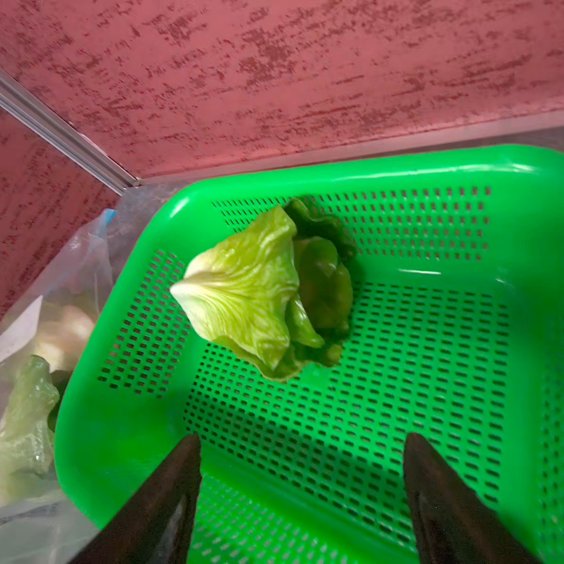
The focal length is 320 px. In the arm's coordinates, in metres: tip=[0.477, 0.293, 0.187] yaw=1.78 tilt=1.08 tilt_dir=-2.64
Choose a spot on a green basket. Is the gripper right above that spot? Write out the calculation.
Green basket: pixel (510, 353)
Going straight down, the gripper lands at: (409, 471)
Error right in the picture: about 0.080 m
Error up in the picture: about 0.067 m
Picture right, in the arm's axes = (cos(yaw), sin(yaw)) = (cos(1.78), sin(1.78)) = (-0.208, 0.978)
Picture up, in the arm's axes = (-sin(yaw), cos(yaw)) = (-0.978, -0.208)
Move = error right * picture right + error up * picture up = 0.080 * (-0.208, 0.978) + 0.067 * (-0.978, -0.208) = (-0.082, 0.064) m
New position = tip + move = (0.477, 0.293) + (-0.082, 0.064) = (0.395, 0.357) m
Length of the move = sqrt((-0.082)^2 + 0.064^2) = 0.104 m
Lined up (within 0.02 m)? 0.104 >= 0.02, so no
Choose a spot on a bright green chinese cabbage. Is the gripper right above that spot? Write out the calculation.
Bright green chinese cabbage: pixel (262, 294)
Going straight down, the gripper lands at: (409, 471)
Error right in the picture: about -0.064 m
Error up in the picture: about 0.097 m
Picture right, in the arm's axes = (cos(yaw), sin(yaw)) = (cos(1.78), sin(1.78)) = (-0.208, 0.978)
Picture up, in the arm's axes = (-sin(yaw), cos(yaw)) = (-0.978, -0.208)
Move = error right * picture right + error up * picture up = -0.064 * (-0.208, 0.978) + 0.097 * (-0.978, -0.208) = (-0.082, -0.083) m
New position = tip + move = (0.477, 0.293) + (-0.082, -0.083) = (0.395, 0.210) m
Length of the move = sqrt((-0.082)^2 + (-0.083)^2) = 0.117 m
Lined up (within 0.02 m)? 0.117 >= 0.02, so no
